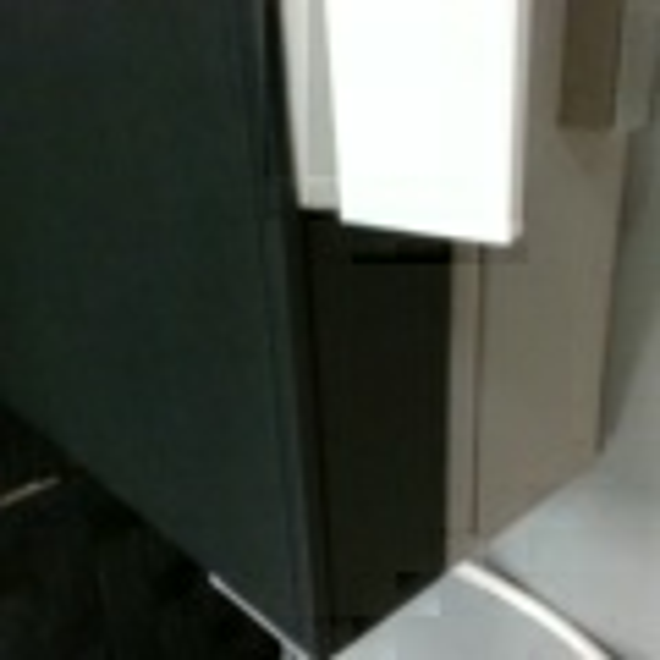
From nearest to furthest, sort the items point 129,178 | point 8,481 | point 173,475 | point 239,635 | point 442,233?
point 442,233, point 129,178, point 173,475, point 8,481, point 239,635

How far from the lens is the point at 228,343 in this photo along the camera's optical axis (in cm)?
17.0

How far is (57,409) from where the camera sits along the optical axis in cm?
26.4

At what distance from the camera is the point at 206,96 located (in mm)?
147

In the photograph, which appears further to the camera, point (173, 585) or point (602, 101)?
point (173, 585)

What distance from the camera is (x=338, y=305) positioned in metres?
0.160

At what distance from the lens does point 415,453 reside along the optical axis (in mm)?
191

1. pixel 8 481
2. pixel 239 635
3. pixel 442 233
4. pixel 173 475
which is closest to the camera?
pixel 442 233

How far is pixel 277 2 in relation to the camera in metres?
0.132

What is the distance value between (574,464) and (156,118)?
15.2 cm

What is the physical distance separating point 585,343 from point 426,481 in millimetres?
63

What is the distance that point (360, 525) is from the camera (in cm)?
18.5

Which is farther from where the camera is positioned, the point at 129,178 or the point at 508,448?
the point at 508,448

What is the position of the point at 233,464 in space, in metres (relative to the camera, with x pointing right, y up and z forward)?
(-0.028, -0.024, 0.186)

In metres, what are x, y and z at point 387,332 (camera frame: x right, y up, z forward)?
(0.006, 0.005, 0.172)

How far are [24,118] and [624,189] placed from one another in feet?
0.500

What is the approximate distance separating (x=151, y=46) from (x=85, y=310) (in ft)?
0.278

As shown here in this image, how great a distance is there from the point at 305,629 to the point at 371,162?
0.110 meters

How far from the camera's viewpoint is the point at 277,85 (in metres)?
0.137

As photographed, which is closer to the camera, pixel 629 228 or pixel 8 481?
pixel 629 228

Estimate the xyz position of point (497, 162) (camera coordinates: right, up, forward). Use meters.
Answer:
(0.020, 0.027, 0.118)

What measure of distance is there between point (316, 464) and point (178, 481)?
0.056 metres

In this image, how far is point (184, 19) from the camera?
144 millimetres
